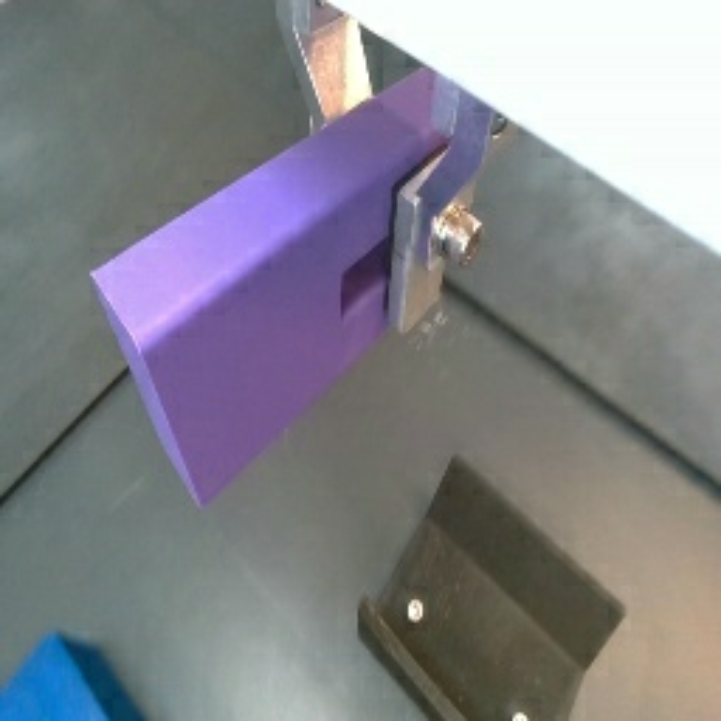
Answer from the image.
Say the depth of the spot at (156,668).
(1) 56.8cm (2) 14.0cm (3) 7.0cm (4) 28.2cm
4
I want to know how far the spot at (66,201) is from the camera.
(1) 34.0cm (2) 49.5cm
1
Please give distance of the spot at (66,201) from the spot at (519,598).
(1) 26.4cm (2) 39.6cm (3) 88.9cm (4) 59.3cm
2
How far is the spot at (519,598) from me, looking through this camera?
(1) 174.6cm (2) 52.2cm (3) 95.4cm (4) 28.5cm
4
What's the z-distance of the spot at (657,466) from the camera?
(1) 33.1cm (2) 12.9cm (3) 20.6cm
1
Give me the range from the camera to the spot at (49,139).
(1) 33.2cm (2) 17.8cm (3) 61.7cm
1
distance from the spot at (657,466) to the spot at (452,52)?
(1) 59.3cm (2) 34.9cm
2
